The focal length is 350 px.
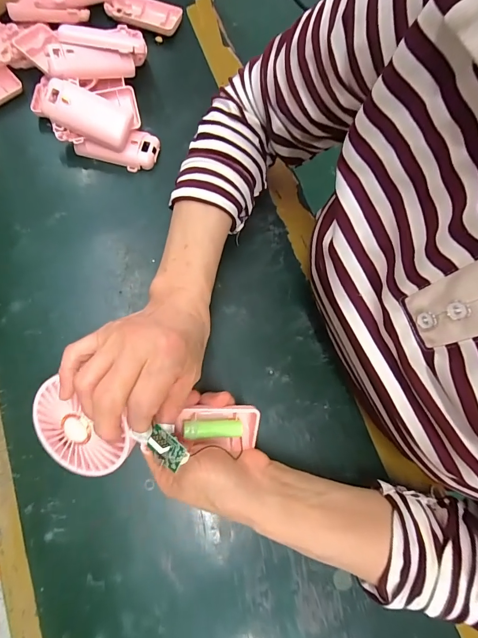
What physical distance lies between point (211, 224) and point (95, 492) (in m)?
0.260

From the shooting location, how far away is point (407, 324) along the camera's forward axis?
0.850 feet

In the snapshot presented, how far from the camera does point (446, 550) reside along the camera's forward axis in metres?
0.288

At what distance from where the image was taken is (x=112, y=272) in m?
0.359

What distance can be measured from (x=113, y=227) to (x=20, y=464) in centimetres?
25.4

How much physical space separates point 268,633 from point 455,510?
0.609 feet

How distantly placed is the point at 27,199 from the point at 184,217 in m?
0.203

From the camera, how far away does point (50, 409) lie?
25.9 centimetres

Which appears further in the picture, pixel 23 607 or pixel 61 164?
pixel 61 164

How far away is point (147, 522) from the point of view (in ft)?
1.023

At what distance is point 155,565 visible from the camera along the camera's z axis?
307 mm

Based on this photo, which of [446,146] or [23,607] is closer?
[446,146]

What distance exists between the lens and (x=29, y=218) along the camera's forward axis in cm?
34.9

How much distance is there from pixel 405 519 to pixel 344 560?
59mm

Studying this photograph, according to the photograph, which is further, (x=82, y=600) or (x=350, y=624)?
(x=350, y=624)

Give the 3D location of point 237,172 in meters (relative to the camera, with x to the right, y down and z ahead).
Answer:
(-0.007, -0.127, 0.302)

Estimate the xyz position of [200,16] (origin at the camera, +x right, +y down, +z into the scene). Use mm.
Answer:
(-59, -410, 460)

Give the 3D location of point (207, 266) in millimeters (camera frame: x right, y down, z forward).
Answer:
(-30, -45, 286)

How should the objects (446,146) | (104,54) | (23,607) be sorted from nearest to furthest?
(446,146)
(23,607)
(104,54)

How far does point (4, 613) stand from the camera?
27.3 centimetres

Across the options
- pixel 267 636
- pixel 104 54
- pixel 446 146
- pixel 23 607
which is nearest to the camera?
pixel 446 146

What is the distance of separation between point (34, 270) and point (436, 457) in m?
0.382

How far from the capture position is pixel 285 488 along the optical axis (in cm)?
28.1
